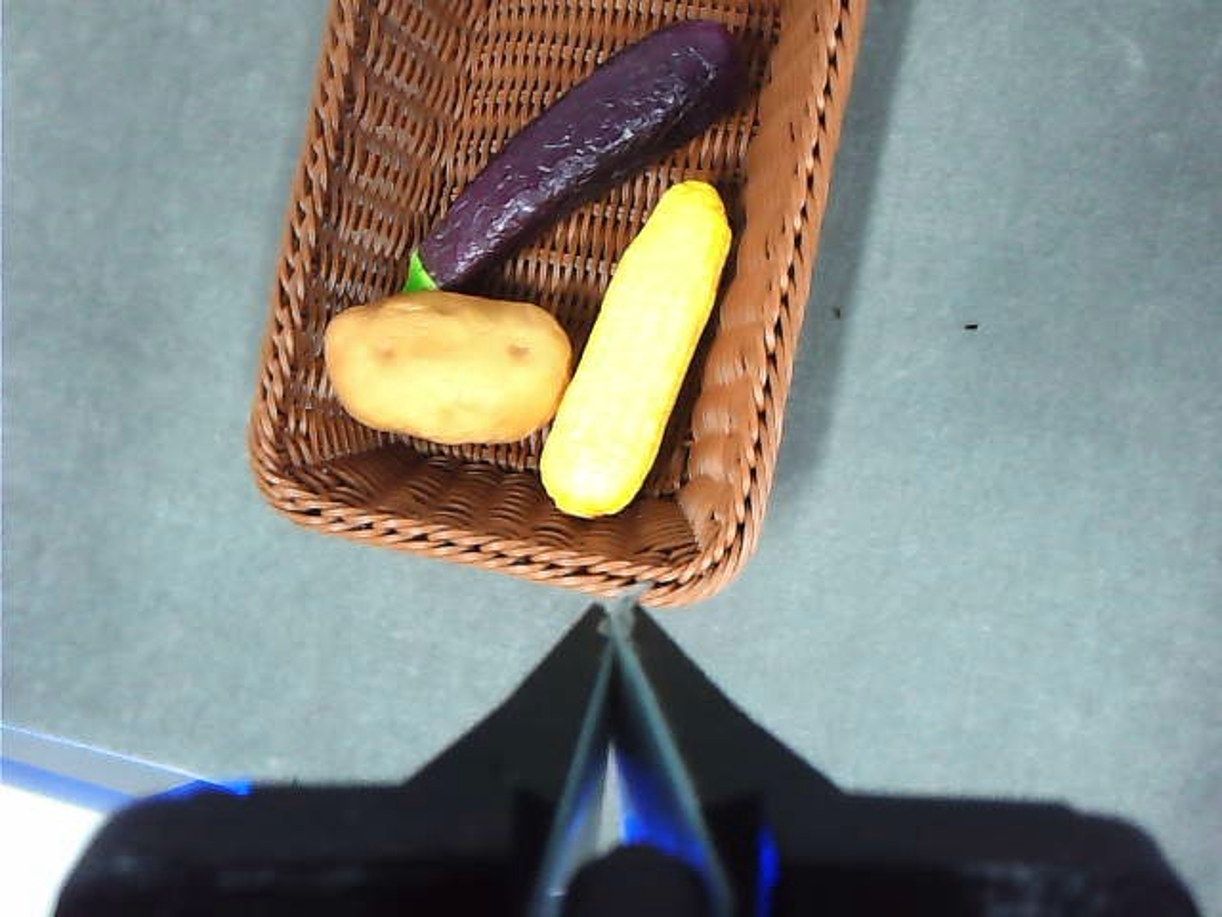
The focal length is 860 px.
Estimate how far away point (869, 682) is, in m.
0.354
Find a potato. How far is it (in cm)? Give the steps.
Pixel: (449, 369)
Edges: (325, 351), (565, 384)
Span in pixels = √((565 − 325)² + (384 − 351)²) = 242 px
True span ≈ 8.9 cm
Depth = focal length × true span ÷ span in pixels = 860 × 8.9 ÷ 242 = 31.6 cm
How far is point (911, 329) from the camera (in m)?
0.355
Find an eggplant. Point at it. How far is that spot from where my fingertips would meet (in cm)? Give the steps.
Where the fingertips would meet: pixel (625, 622), depth ≈ 13.4 cm
Eggplant: pixel (575, 151), depth ≈ 32.7 cm
Ahead = object depth − fingertip depth = 32.7 − 13.4 = 19.3 cm
Right of the fingertips ≈ -1.9 cm
Down from the fingertips ≈ -14.1 cm
Distance = √(ahead² + right² + down²) = √(19.3² + (-1.9)² + (-14.1)²) = 24.0 cm
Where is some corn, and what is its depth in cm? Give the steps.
Pixel: (640, 348)
Edges: (576, 515), (703, 181)
Span in pixels = √((703 − 576)² + (515 − 181)²) = 357 px
True span ≈ 13.5 cm
Depth = focal length × true span ÷ span in pixels = 860 × 13.5 ÷ 357 = 32.5 cm
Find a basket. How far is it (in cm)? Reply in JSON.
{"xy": [556, 287], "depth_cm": 36.3}
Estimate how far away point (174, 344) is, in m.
0.396
